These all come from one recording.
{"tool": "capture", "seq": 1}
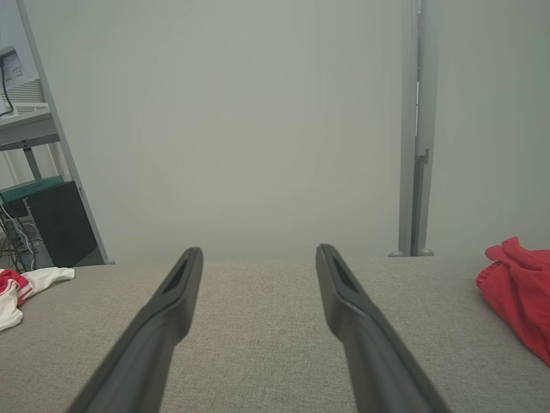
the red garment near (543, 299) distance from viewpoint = 10 in
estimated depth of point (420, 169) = 28 in
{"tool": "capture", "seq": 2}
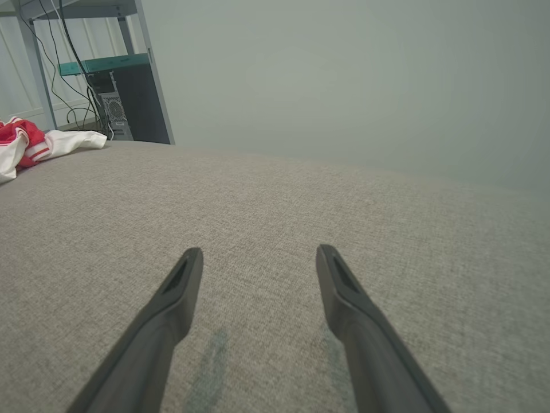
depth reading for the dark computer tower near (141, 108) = 59 in
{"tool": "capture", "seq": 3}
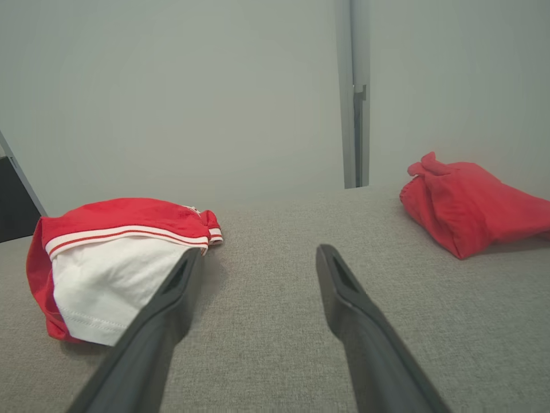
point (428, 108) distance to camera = 28 in
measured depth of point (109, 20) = 26 in
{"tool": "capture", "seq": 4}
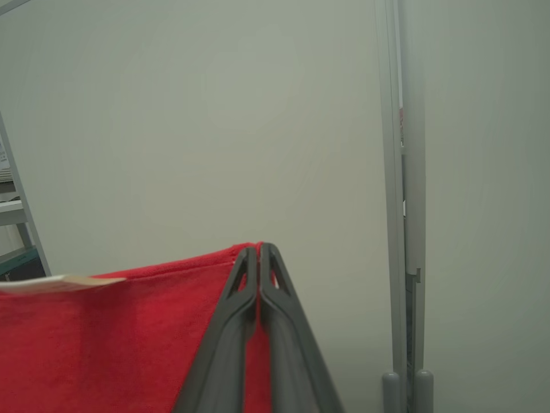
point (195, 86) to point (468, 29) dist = 20 in
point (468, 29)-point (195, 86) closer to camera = Point (468, 29)
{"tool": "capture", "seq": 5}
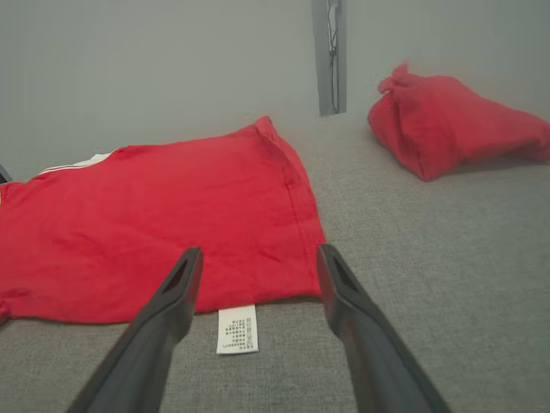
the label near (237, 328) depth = 7 in
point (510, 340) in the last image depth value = 6 in
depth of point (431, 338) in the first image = 11 in
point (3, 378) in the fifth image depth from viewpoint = 7 in
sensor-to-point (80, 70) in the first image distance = 30 in
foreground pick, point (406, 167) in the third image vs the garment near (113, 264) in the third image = The garment near (113, 264) in the third image
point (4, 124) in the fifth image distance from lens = 29 in
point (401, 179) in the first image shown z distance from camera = 28 in
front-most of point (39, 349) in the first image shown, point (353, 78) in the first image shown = Point (39, 349) in the first image shown
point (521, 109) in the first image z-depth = 25 in
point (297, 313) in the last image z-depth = 7 in
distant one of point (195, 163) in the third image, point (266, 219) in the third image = Point (195, 163) in the third image
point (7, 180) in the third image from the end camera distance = 57 in
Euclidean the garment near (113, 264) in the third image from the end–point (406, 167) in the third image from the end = 30 in
